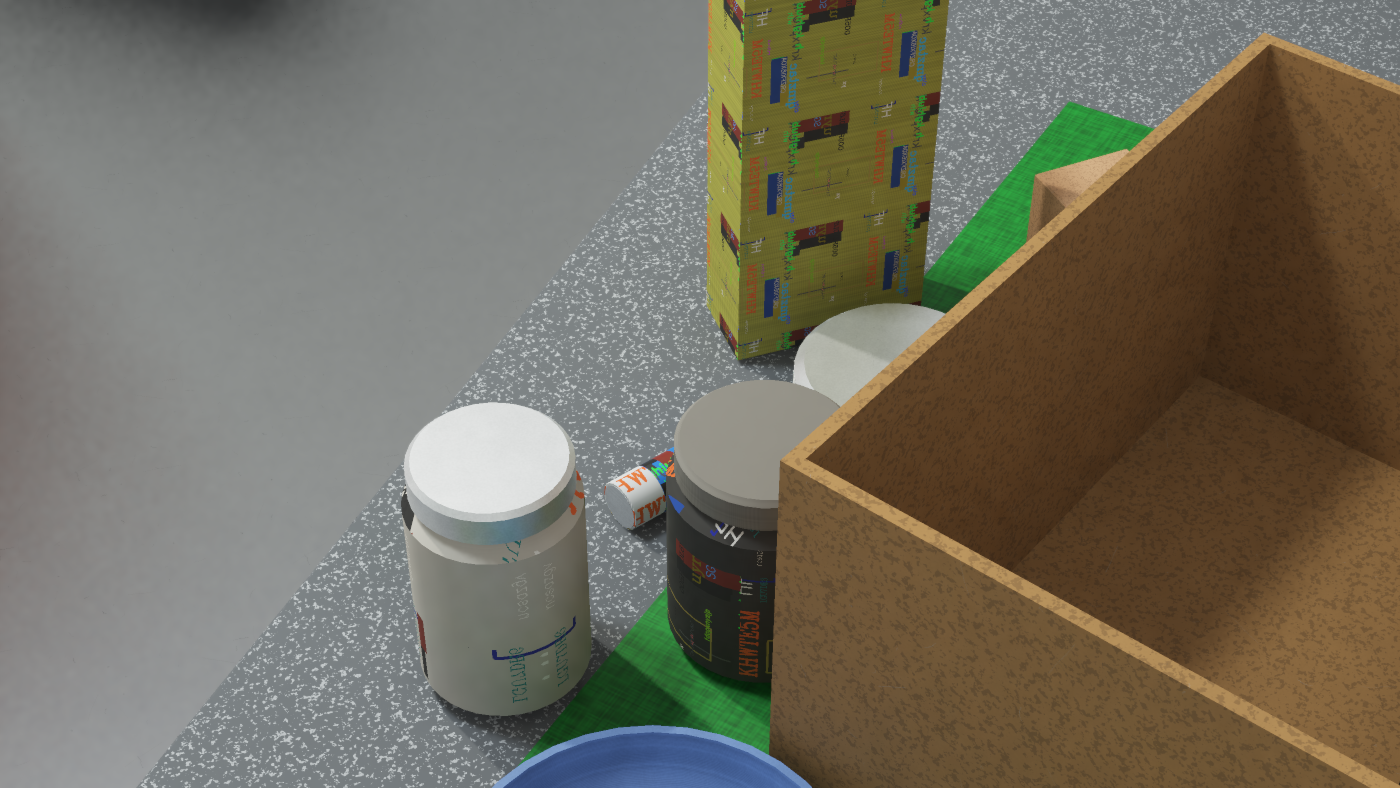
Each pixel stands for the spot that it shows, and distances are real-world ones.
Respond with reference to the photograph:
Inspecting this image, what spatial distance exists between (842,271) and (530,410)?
212 millimetres

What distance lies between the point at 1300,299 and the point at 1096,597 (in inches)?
5.93

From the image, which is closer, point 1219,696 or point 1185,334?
point 1219,696

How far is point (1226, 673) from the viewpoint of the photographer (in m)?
0.813

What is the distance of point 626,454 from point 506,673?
153 mm

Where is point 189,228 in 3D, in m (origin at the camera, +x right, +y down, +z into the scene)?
(-0.472, -0.153, 2.027)

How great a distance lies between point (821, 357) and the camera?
0.895m

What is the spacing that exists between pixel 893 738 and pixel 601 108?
5.034 feet

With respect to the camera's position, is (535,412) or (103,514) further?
(103,514)

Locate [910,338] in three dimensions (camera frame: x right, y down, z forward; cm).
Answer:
(8.7, -2.3, 90.4)

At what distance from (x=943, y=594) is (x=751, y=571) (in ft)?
0.449

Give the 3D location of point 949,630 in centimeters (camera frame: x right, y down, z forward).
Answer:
(7.4, 7.0, 64.7)

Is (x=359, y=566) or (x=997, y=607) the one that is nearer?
(x=997, y=607)

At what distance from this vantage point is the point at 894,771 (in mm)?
706

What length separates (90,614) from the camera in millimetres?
1674

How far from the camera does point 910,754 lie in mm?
695

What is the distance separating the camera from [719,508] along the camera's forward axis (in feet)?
2.476

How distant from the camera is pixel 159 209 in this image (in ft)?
6.719

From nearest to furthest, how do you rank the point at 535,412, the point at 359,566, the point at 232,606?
the point at 535,412
the point at 359,566
the point at 232,606

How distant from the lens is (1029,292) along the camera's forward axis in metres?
0.741

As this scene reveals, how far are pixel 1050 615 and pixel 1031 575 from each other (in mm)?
238

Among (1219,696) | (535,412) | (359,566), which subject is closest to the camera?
(1219,696)

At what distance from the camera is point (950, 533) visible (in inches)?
30.72
